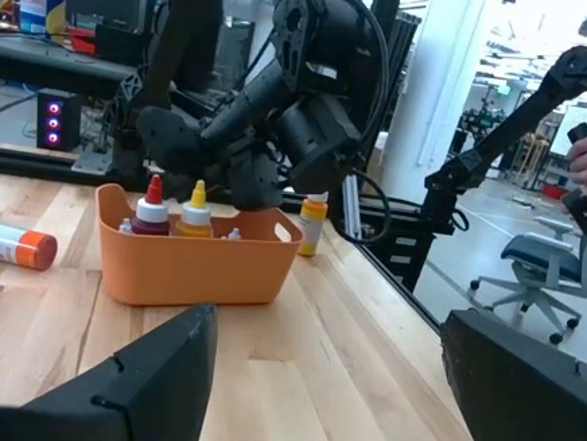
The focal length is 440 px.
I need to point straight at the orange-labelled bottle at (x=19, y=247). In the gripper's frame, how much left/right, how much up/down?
282 millimetres left / 91 millimetres down.
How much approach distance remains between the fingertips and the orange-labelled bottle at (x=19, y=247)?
302 millimetres.
